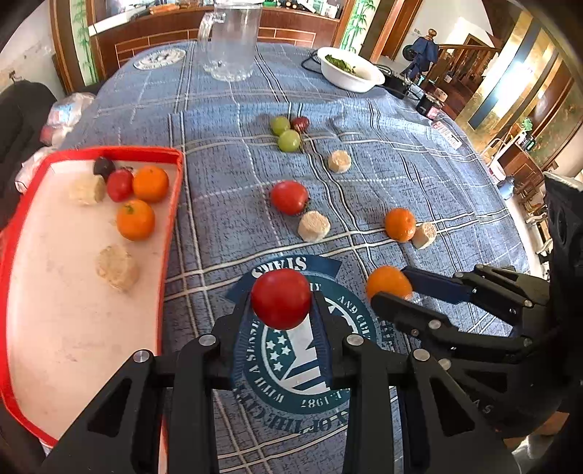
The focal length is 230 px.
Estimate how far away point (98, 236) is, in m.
0.160
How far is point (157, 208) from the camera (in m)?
0.185
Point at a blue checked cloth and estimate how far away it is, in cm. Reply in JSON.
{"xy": [229, 229], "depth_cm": 19.5}
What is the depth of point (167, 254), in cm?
15.3
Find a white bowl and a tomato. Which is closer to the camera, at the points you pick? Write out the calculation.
White bowl: pixel (365, 69), depth ≈ 36.9 cm
Tomato: pixel (280, 293), depth ≈ 10.6 cm
Compare the depths: 10.6 < 36.9
Closer to the camera: tomato
